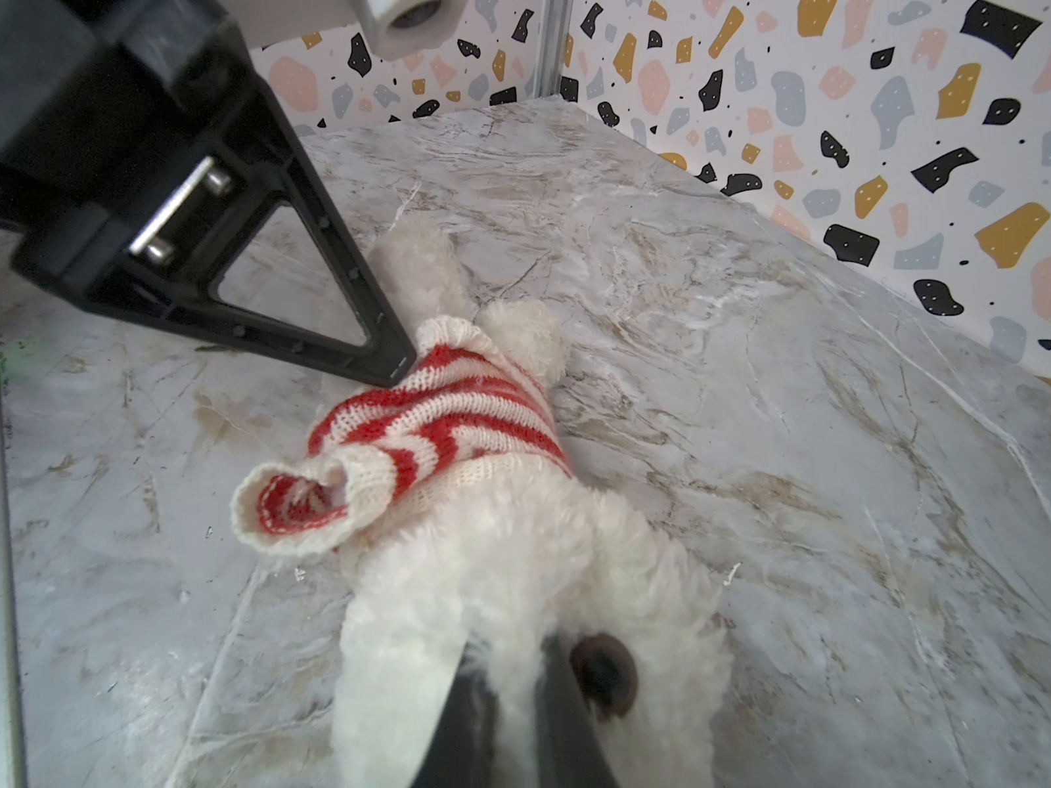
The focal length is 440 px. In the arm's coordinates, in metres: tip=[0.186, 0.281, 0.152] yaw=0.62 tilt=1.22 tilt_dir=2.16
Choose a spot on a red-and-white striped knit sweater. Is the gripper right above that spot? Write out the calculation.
Red-and-white striped knit sweater: at (468, 408)
Where the gripper would land: (507, 641)
Gap right in the image ~ -0.014 m
Gap up in the image ~ 0.072 m
Image right, in the arm's axes = (cos(yaw), sin(yaw)) = (cos(0.62), sin(0.62)) = (0.814, 0.581)
Image up, in the arm's axes = (-sin(yaw), cos(yaw)) = (-0.581, 0.814)
Move = gap right * image right + gap up * image up = -0.014 * (0.814, 0.581) + 0.072 * (-0.581, 0.814) = (-0.053, 0.050) m
Goal = tip + move = (0.186, 0.281) + (-0.053, 0.050) = (0.133, 0.331) m
Distance to move = sqrt((-0.053)**2 + 0.050**2) = 0.073 m
Lined up (within 0.02 m)? 0.073 >= 0.02, so no
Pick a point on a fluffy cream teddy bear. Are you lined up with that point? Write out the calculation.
Fluffy cream teddy bear: at (494, 559)
Where the gripper would land: (507, 641)
Gap right in the image ~ -0.005 m
Gap up in the image ~ 0.012 m
Image right, in the arm's axes = (cos(yaw), sin(yaw)) = (cos(0.62), sin(0.62)) = (0.814, 0.581)
Image up, in the arm's axes = (-sin(yaw), cos(yaw)) = (-0.581, 0.814)
Move = gap right * image right + gap up * image up = -0.005 * (0.814, 0.581) + 0.012 * (-0.581, 0.814) = (-0.011, 0.007) m
Goal = tip + move = (0.186, 0.281) + (-0.011, 0.007) = (0.175, 0.288) m
Distance to move = sqrt((-0.011)**2 + 0.007**2) = 0.013 m
Lined up (within 0.02 m)? 0.013 < 0.02, so yes
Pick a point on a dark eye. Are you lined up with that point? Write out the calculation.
Dark eye: at (603, 666)
Where the gripper would land: (507, 641)
Gap right in the image ~ 0.018 m
Gap up in the image ~ -0.006 m
Image right, in the arm's axes = (cos(yaw), sin(yaw)) = (cos(0.62), sin(0.62)) = (0.814, 0.581)
Image up, in the arm's axes = (-sin(yaw), cos(yaw)) = (-0.581, 0.814)
Move = gap right * image right + gap up * image up = 0.018 * (0.814, 0.581) + (-0.006) * (-0.581, 0.814) = (0.018, 0.006) m
Goal = tip + move = (0.186, 0.281) + (0.018, 0.006) = (0.204, 0.287) m
Distance to move = sqrt(0.018**2 + 0.006**2) = 0.019 m
Lined up (within 0.02 m)? 0.019 < 0.02, so yes
